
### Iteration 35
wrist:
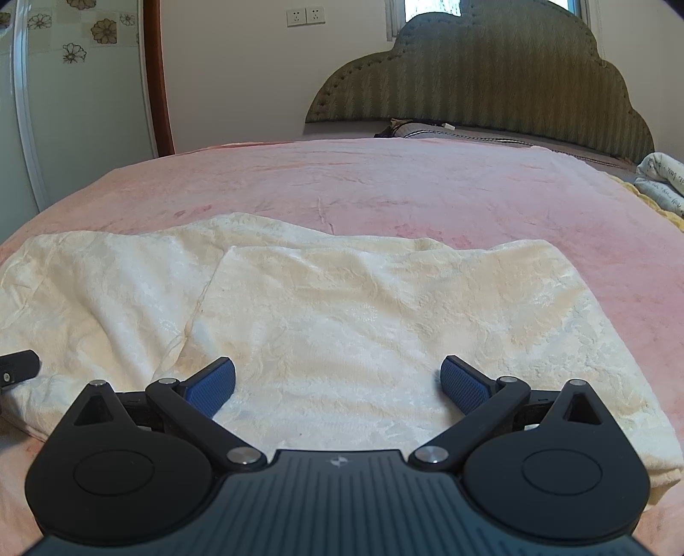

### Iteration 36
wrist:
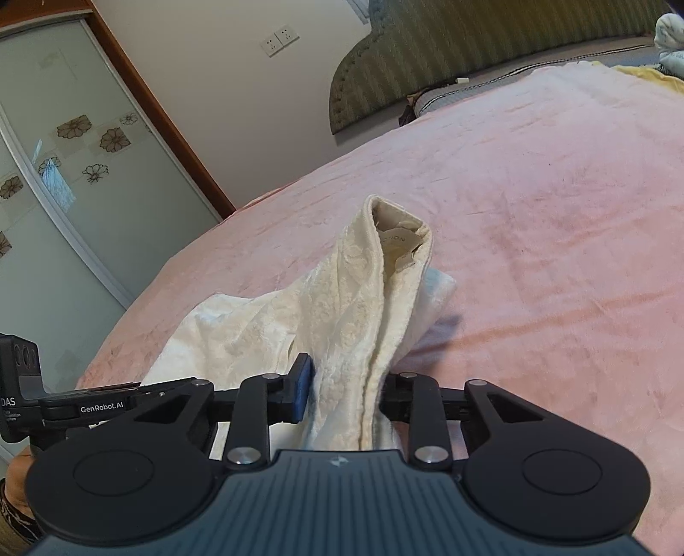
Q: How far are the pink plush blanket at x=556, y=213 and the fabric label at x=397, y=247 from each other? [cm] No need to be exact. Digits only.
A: 14
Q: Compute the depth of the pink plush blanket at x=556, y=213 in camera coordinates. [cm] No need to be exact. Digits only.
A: 19
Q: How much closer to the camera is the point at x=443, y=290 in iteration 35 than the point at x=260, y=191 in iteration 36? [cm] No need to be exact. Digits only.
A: 140
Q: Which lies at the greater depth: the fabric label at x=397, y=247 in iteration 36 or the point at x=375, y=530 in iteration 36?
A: fabric label at x=397, y=247 in iteration 36
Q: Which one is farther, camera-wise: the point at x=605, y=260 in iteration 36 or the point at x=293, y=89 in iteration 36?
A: point at x=293, y=89 in iteration 36
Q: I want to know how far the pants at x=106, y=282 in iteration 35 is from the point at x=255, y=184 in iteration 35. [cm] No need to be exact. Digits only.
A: 27
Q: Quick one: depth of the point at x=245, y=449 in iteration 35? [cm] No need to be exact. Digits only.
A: 6
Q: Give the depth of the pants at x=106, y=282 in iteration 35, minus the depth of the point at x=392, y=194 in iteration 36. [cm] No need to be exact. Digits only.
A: -18
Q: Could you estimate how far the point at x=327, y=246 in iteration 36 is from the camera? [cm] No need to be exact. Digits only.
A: 35
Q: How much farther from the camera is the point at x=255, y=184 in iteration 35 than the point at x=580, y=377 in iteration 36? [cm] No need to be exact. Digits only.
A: 30
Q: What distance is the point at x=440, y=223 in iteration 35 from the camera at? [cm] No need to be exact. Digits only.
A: 29
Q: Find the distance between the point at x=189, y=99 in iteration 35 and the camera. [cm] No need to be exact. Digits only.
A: 122
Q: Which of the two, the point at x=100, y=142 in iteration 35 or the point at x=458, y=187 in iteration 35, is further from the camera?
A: point at x=100, y=142 in iteration 35
